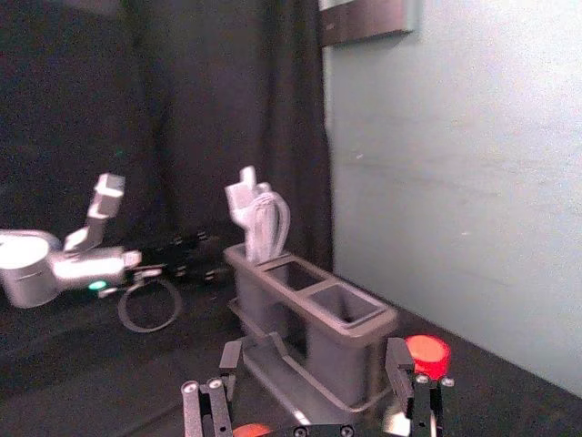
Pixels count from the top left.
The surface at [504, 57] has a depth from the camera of 671 millimeters.
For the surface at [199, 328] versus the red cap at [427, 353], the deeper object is the surface at [199, 328].
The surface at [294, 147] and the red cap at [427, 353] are 880 millimeters apart.
